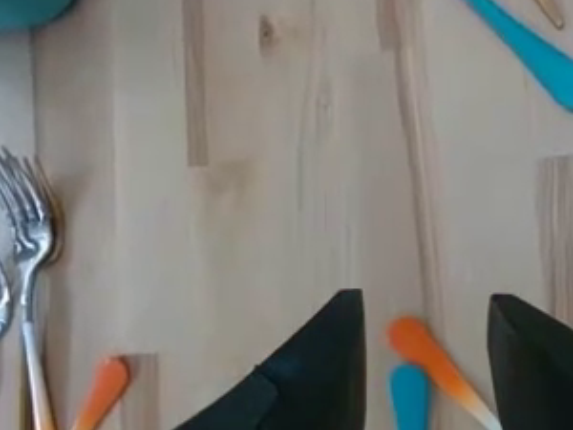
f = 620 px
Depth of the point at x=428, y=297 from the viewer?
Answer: 29.1 centimeters.
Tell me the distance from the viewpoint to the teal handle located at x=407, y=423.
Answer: 28.6 centimeters.
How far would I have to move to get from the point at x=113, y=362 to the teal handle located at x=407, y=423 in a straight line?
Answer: 15.8 centimeters.
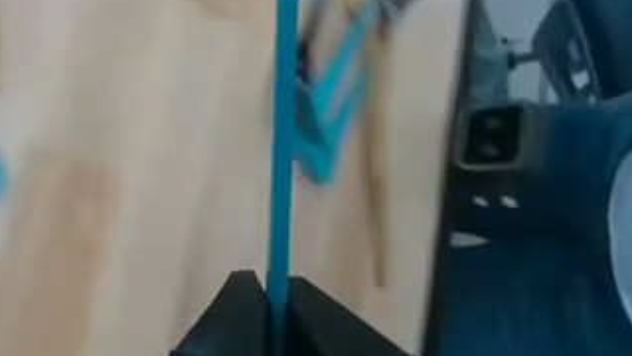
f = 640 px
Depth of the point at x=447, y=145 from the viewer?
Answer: 44.9 centimeters.
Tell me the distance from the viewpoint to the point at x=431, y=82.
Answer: 44.0 centimeters.
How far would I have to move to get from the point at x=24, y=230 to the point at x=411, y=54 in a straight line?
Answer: 27.5 centimeters.
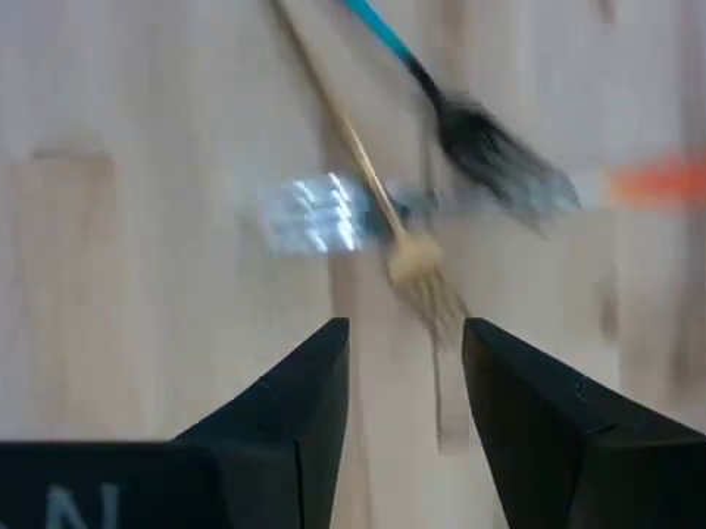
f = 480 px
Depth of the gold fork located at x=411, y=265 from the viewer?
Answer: 21.3 centimeters.
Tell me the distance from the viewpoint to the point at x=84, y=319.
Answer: 21.2 centimeters.
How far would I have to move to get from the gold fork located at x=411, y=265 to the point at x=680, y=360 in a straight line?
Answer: 13.8 centimeters.
